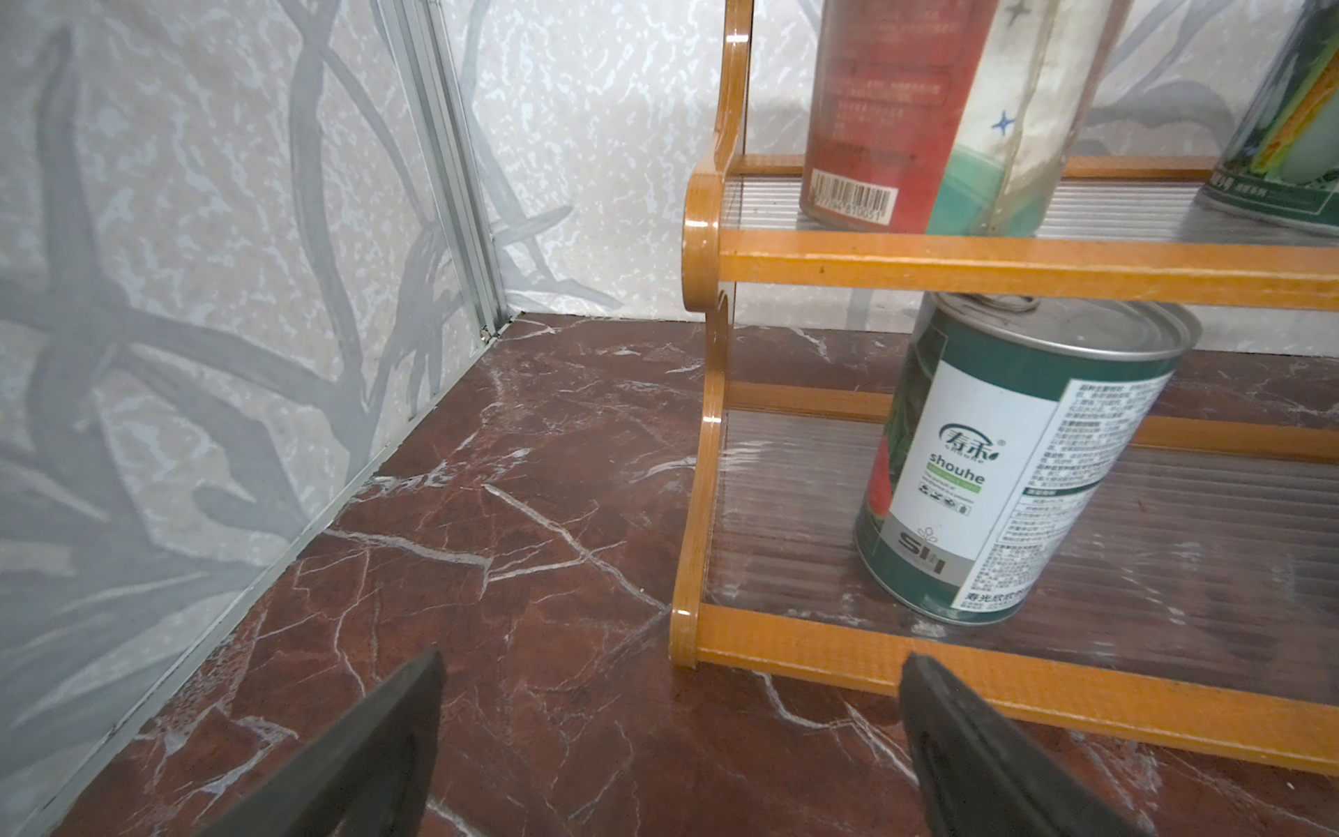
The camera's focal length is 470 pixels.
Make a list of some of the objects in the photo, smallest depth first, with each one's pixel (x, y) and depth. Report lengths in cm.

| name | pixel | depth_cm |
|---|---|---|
| red and white can | [932, 116] | 12.8 |
| green tin can | [1009, 413] | 14.4 |

